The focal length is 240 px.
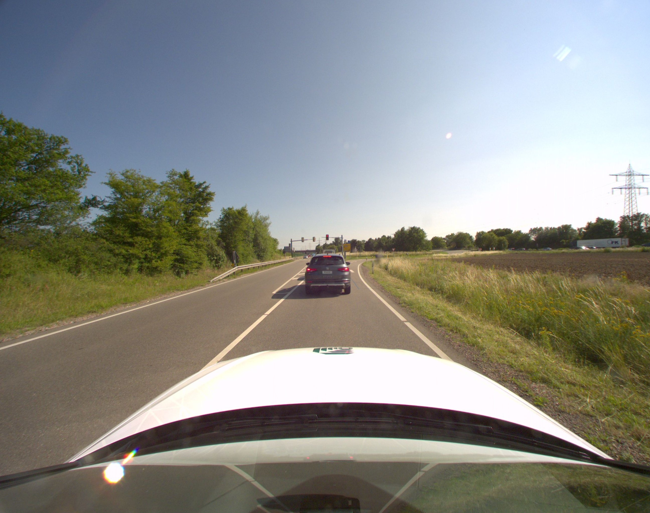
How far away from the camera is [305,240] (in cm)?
7066

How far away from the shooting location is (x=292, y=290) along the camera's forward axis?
35.1 ft

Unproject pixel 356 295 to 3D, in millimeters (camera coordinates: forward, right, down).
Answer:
(9125, 1007, 1518)

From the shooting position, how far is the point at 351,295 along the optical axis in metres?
9.29

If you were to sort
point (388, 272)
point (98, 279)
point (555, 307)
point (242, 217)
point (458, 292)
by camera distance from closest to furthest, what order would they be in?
1. point (555, 307)
2. point (458, 292)
3. point (98, 279)
4. point (388, 272)
5. point (242, 217)

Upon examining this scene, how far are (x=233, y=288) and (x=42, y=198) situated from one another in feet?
28.6

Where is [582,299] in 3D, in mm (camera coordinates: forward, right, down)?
(5413, 5635, 982)

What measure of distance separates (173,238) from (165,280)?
2.69 meters

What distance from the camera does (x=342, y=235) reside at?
198 feet

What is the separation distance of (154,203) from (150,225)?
1.31m

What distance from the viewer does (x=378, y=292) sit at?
32.0 ft

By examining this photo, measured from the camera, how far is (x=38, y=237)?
34.7 ft

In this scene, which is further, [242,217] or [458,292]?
[242,217]

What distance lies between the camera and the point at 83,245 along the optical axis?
10658 mm

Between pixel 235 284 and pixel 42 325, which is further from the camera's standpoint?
pixel 235 284

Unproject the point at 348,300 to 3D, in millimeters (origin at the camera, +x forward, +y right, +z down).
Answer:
(8104, 646, 1511)

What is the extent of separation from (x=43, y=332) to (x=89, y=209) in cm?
1100

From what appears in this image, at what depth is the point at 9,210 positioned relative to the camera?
33.9 feet

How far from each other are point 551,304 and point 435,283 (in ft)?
19.6

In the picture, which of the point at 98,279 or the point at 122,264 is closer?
the point at 98,279

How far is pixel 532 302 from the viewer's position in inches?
211

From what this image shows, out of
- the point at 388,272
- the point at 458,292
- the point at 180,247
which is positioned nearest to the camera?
the point at 458,292

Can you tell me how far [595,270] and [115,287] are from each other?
71.8 feet
